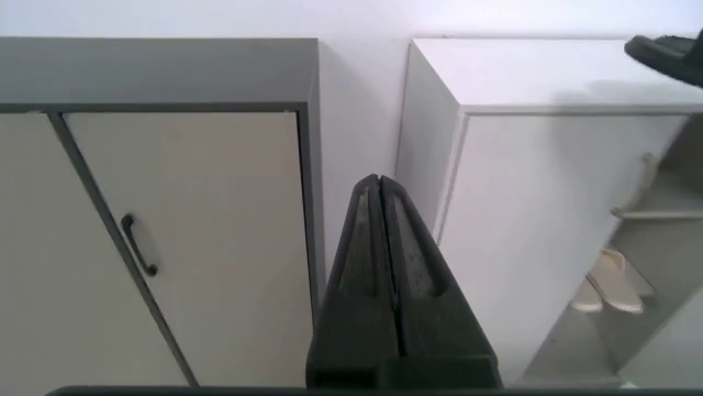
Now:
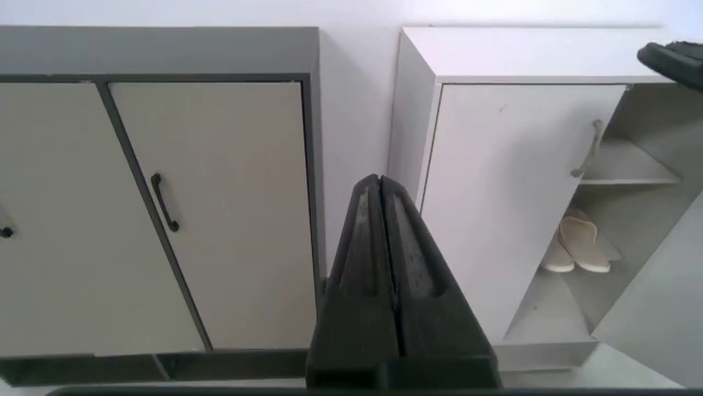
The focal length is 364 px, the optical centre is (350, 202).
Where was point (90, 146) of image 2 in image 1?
[47, 185]
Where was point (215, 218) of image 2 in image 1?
[199, 261]
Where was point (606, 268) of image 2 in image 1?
[638, 307]
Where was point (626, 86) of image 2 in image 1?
[684, 116]
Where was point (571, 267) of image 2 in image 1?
[599, 306]
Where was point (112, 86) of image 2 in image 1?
[68, 117]
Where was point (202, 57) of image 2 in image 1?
[180, 79]
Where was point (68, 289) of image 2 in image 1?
[35, 334]
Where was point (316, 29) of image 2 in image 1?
[315, 40]
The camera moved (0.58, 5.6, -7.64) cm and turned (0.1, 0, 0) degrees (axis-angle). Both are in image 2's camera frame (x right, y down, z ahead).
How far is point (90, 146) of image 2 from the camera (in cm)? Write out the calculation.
Match in image 1: (47, 185)
Lens distortion: small
Corrected for the turn = (47, 185) rotated by (-0.1, 0, 0) degrees = (47, 186)
Shift in x = 47 - 90 = -43 px
Pixels from centre = 47 - 350 = -303 px
Depth = (focal length * move right - pixels from centre * move ahead) / shift = (364 * 0.58 - (-303) * (-7.64)) / (-43) = (211.12 - 2314.92) / (-43) = -2103.8 / (-43) = 48.9 cm
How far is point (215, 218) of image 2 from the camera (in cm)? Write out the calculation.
Match in image 1: (199, 261)
Lens distortion: small
Corrected for the turn = (199, 261) rotated by (-0.1, 0, 0) degrees = (199, 262)
Shift in y = 262 - 218 = 44 px
Pixels from centre = 262 - 202 = 60 px
Depth = (focal length * move down - pixels from centre * move ahead) / shift = (364 * 5.6 - 60 * (-7.64)) / 44 = (2038.4 - (-458.4)) / 44 = 2496.8 / 44 = 56.7 cm
